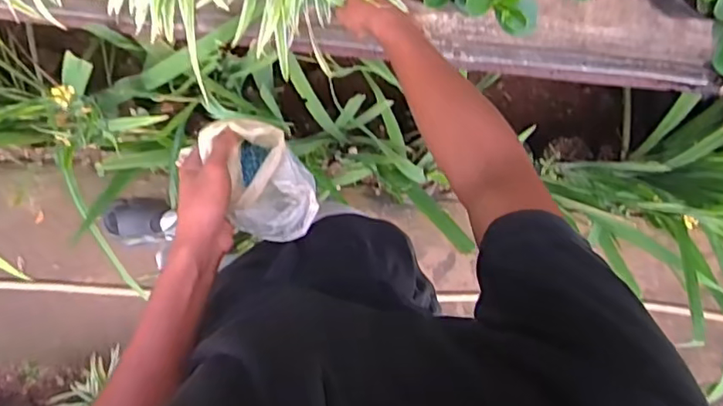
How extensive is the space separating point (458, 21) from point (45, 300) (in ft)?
4.350

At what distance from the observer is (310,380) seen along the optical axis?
0.336 meters

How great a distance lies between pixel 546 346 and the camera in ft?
1.048

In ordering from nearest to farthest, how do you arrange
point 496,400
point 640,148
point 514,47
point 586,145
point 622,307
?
point 496,400 < point 622,307 < point 514,47 < point 640,148 < point 586,145

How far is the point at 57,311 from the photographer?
5.142ft

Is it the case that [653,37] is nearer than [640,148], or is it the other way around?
[653,37]

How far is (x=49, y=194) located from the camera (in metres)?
1.498

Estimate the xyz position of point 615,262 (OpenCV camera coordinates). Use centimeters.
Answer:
(51.7, 12.2, 116.3)

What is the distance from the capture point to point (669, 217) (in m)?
1.122

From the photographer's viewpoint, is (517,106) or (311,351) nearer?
(311,351)

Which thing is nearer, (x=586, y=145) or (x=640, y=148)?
(x=640, y=148)

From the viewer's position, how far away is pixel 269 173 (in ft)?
1.971

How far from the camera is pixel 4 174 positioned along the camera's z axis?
1463 millimetres

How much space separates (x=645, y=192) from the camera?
1.291 m

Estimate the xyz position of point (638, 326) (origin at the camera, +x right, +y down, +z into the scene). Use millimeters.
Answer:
(163, 73, 336)

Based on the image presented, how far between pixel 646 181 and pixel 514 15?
0.783m

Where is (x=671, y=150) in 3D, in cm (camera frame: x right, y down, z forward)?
(67.4, -11.3, 123.9)

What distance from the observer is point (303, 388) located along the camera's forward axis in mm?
330

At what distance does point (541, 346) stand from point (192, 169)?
375 millimetres

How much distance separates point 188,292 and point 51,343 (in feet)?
4.188

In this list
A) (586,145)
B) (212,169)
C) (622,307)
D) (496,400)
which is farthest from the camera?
(586,145)

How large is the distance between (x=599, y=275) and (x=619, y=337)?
0.256 feet

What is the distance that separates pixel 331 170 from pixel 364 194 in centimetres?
10.9
